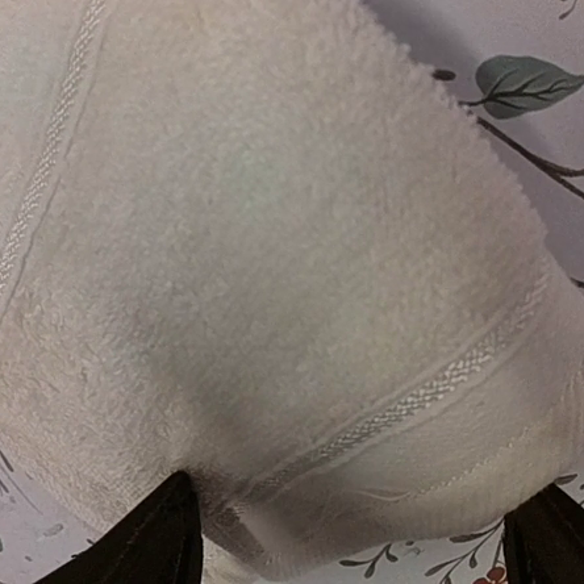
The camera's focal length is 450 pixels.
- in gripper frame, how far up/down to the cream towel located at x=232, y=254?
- Up 5.4 cm
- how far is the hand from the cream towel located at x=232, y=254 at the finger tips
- Around 6.0 cm
